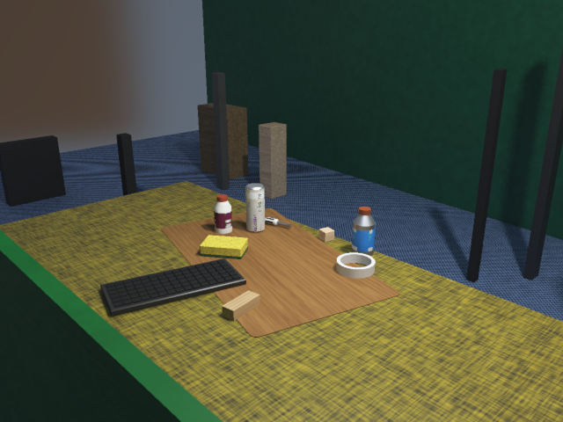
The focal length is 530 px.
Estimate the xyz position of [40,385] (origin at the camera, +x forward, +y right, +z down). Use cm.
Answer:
(61.9, -28.3, 20.5)

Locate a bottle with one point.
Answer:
(223,214)

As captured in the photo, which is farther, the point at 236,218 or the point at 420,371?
the point at 236,218

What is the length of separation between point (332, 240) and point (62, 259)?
71.2 centimetres

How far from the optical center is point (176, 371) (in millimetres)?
914

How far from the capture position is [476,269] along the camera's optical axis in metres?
2.690

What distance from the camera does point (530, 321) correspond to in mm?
1061

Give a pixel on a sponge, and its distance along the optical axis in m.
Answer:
(223,247), 1.334 m

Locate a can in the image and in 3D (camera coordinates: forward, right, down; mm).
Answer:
[255, 207], at (1473, -73, -9)

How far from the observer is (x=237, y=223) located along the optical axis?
5.150 feet

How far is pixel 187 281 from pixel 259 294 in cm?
18.3

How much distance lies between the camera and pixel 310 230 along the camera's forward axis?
152.0 cm

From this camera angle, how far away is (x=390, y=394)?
2.810ft

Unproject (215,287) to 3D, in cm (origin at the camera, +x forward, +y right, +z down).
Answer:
(117.2, -14.8, 17.0)

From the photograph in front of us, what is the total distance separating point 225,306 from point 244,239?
1.080 ft

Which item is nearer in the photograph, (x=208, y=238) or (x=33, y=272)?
(x=33, y=272)

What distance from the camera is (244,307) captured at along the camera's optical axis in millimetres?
1083

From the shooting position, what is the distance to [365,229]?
1324 mm

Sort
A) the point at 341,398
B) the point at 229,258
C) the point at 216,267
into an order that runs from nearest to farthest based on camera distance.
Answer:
the point at 341,398
the point at 216,267
the point at 229,258

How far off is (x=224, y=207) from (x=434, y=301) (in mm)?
627
